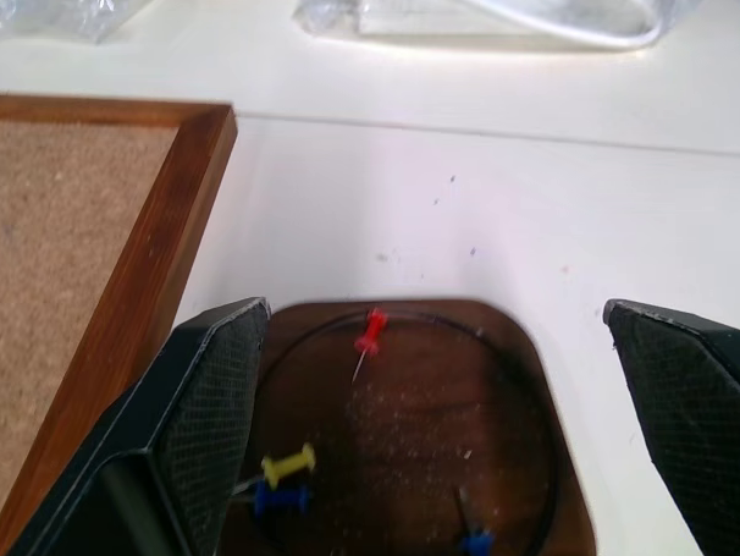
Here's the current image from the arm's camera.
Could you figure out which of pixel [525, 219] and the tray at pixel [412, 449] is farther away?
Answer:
pixel [525, 219]
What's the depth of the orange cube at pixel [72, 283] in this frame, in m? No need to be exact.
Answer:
can't see any orange cube
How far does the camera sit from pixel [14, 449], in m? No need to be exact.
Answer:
0.13 metres
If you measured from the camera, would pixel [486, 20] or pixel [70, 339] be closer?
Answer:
pixel [70, 339]
